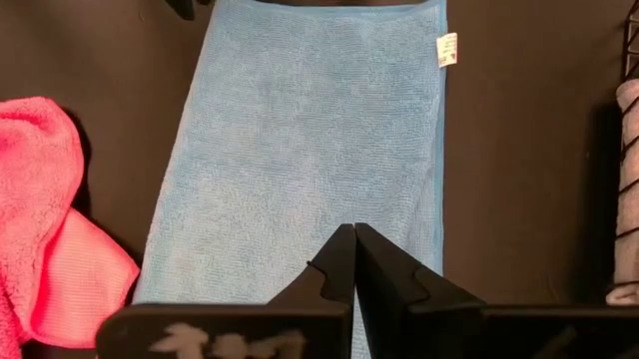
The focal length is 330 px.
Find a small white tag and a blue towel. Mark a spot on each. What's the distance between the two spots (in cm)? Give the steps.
Small white tag: at (446, 41), depth ~ 25.3 cm
Blue towel: at (307, 155), depth ~ 23.6 cm
Difference in the image plane ~ 14.2 cm
Depth difference = 25.3 - 23.6 = 1.7 cm
Distance = sqrt(difference in the image plane**2 + depth difference**2) = sqrt(14.2**2 + 1.7**2) = 14.3 cm
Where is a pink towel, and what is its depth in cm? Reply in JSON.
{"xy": [67, 269], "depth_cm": 21.2}
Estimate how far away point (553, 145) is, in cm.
22.1
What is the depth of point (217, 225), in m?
0.224
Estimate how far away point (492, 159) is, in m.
0.222
